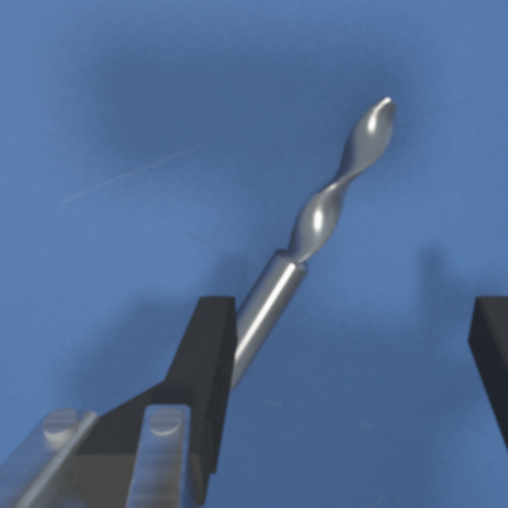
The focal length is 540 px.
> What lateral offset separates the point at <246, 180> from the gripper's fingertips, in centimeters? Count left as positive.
2.7
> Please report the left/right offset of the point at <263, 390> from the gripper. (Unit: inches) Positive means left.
1.0
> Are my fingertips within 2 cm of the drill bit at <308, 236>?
no
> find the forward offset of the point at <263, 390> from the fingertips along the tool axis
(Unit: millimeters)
32
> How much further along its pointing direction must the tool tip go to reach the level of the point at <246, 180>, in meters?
0.049
